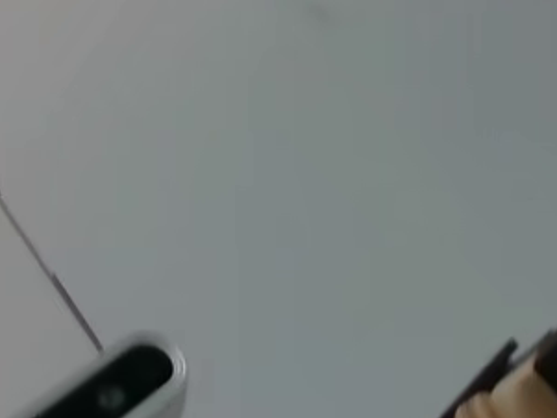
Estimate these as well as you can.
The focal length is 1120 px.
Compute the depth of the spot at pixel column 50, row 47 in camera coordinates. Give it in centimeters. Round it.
74 cm
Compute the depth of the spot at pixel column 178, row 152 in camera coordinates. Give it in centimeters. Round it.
75 cm
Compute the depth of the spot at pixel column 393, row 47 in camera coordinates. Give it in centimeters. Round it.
77 cm
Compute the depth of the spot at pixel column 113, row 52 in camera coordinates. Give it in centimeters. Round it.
75 cm
